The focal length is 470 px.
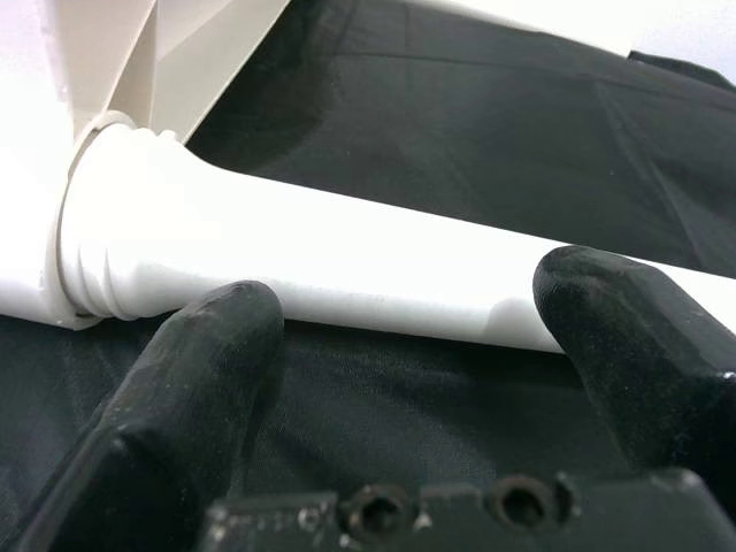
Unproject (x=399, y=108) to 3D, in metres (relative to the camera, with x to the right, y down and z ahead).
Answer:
(0.015, -0.091, 0.251)

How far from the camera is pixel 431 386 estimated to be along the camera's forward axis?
138 mm

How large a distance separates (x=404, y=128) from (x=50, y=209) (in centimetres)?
17.7

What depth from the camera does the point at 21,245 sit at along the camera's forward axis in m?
0.094

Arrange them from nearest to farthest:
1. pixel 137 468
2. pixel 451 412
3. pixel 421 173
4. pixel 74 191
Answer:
pixel 137 468
pixel 74 191
pixel 451 412
pixel 421 173

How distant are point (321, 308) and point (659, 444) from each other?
0.255 ft

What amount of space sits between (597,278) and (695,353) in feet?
0.078

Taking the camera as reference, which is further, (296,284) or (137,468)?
(296,284)

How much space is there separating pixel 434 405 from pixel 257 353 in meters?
0.067

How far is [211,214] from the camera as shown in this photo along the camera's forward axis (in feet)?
0.359

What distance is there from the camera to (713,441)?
0.199 feet

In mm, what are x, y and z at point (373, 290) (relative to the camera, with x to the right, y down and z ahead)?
(0, 3, 119)

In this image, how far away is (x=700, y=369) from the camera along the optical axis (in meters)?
0.061

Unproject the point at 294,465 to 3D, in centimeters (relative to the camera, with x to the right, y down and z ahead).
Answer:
(-2.0, 4.7, 11.8)

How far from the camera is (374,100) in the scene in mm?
251

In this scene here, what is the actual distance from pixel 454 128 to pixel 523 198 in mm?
60

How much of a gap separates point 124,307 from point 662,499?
10.7cm

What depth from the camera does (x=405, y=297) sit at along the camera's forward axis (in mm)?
121

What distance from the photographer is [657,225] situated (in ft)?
0.751

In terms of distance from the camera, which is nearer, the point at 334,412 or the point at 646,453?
the point at 646,453

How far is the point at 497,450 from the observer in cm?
13.0

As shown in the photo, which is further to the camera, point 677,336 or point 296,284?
point 296,284

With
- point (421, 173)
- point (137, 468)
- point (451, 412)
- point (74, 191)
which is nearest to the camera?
point (137, 468)
